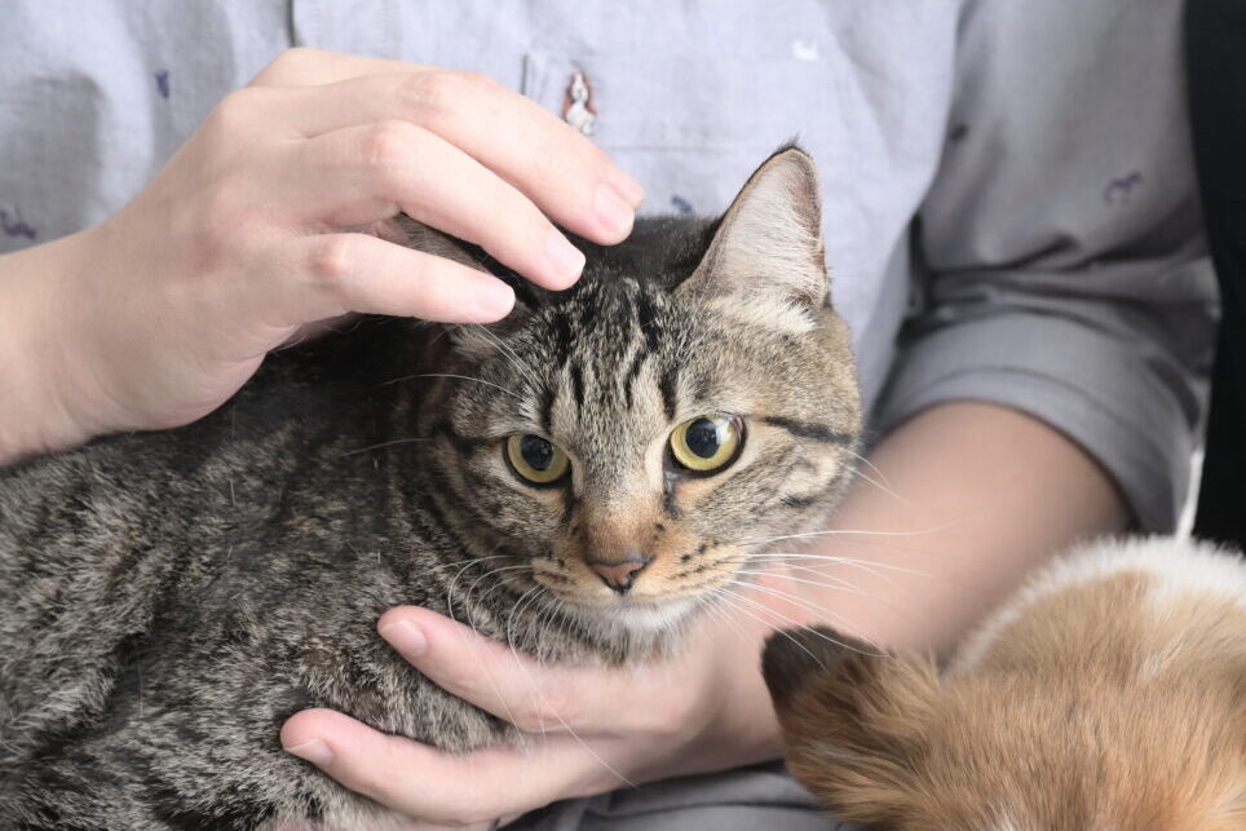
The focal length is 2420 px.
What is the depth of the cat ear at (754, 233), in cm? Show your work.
Endpoints: (790, 144), (790, 333)
Real span ~ 4.8 cm
Apparent span = 333 - 144 = 189 px
Distance from the camera = focal length * real span / apparent span = 2420 * 4.8 / 189 = 61.5 cm
